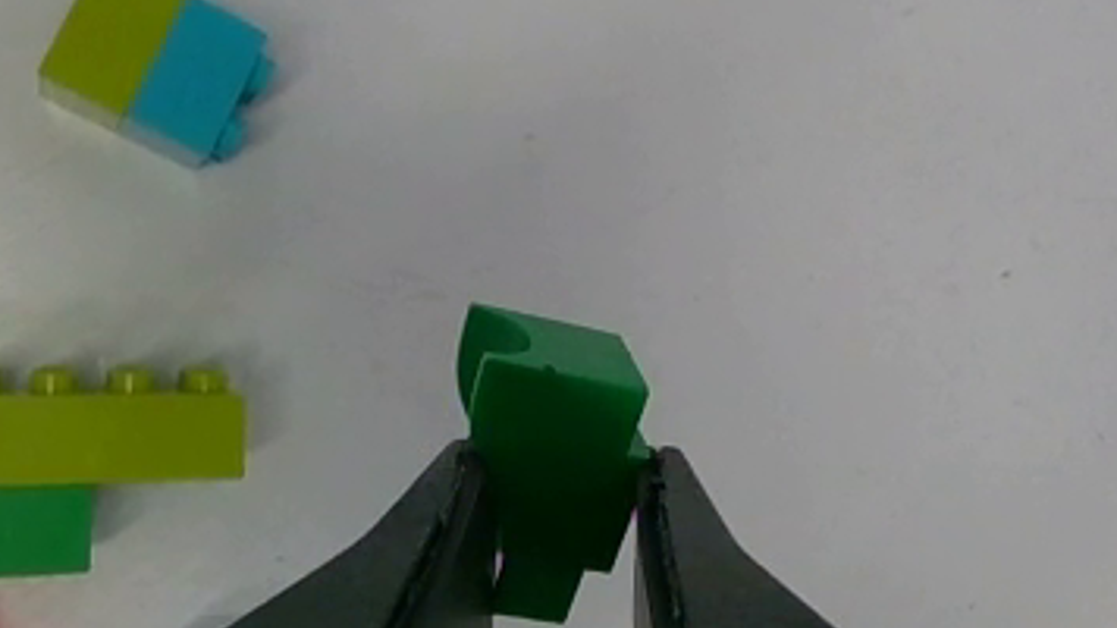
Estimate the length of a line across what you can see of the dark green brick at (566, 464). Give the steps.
Actual span ≈ 1.7 cm
Edges: (487, 464), (644, 464)
Span in the image = 644 − 487 = 157 px
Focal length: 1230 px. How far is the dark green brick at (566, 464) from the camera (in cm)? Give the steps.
Depth = focal length × actual span ÷ span in the image = 1230 × 1.7 ÷ 157 = 13.3 cm
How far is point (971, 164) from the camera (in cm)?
39.3
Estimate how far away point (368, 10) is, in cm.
31.4
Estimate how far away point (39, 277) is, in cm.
28.4
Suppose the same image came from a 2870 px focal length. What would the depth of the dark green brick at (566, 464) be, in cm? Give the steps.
Depth = focal length × actual span ÷ span in the image = 2870 × 1.7 ÷ 157 = 31.1 cm
